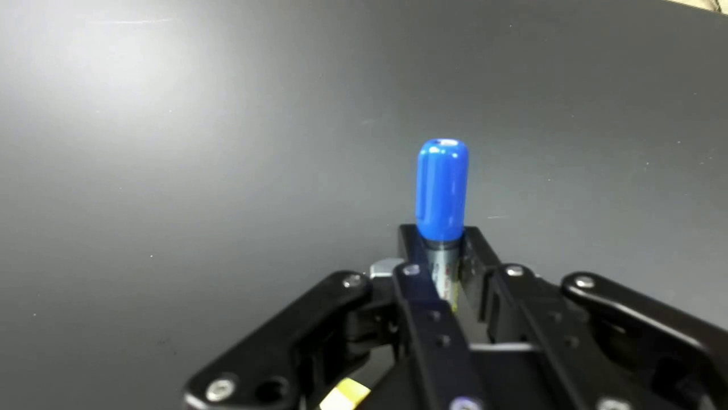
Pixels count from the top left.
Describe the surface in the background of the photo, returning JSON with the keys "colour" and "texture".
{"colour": "dark grey", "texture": "smooth"}
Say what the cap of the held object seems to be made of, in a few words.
Glossy plastic
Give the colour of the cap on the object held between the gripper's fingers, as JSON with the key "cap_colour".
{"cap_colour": "blue"}
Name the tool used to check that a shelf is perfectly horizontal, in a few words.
A spirit level
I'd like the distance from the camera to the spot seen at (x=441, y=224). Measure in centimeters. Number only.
16.1
